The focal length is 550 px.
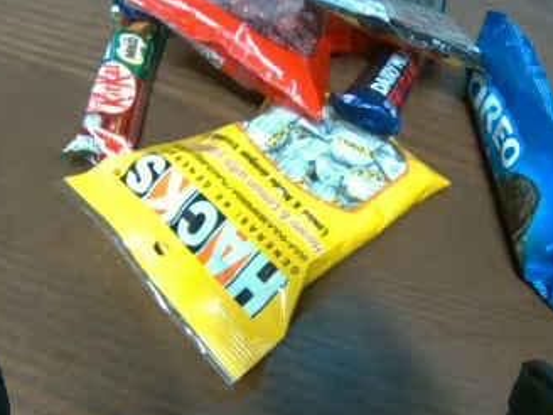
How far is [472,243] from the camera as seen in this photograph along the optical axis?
289 mm

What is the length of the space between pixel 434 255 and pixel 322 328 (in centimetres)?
7.5

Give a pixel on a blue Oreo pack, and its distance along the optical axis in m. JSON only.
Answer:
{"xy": [536, 159], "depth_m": 0.280}

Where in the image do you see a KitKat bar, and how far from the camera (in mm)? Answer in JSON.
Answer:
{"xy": [113, 91], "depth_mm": 280}

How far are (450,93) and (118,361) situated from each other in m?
0.273

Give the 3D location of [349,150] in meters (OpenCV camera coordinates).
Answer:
(0.035, -0.028, 0.269)

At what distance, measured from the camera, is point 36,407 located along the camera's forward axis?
0.200m

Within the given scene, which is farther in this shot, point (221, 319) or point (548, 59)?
point (548, 59)

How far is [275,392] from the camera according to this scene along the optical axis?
0.726 ft

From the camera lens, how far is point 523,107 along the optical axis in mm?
302

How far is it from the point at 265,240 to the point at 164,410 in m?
0.077

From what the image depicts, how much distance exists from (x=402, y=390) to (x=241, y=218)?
98mm

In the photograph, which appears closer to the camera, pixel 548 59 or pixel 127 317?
pixel 127 317

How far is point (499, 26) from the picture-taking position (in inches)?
13.44

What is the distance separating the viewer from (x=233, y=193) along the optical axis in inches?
9.31

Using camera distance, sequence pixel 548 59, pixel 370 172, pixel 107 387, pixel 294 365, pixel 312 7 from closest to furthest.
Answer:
pixel 107 387 → pixel 294 365 → pixel 370 172 → pixel 312 7 → pixel 548 59

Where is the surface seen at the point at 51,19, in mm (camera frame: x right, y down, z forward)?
(-145, -121, 343)

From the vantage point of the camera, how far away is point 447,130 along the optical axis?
344 millimetres

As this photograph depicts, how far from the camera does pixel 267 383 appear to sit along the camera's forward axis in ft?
0.730

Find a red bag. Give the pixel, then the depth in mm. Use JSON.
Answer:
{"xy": [240, 7], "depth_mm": 285}
